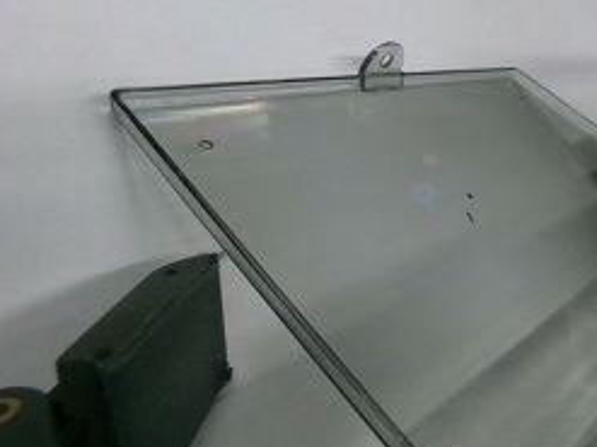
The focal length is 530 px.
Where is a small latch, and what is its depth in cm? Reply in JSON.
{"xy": [380, 73], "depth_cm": 17.8}
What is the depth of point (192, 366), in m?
0.077
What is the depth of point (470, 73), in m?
0.218
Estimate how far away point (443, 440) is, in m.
0.125
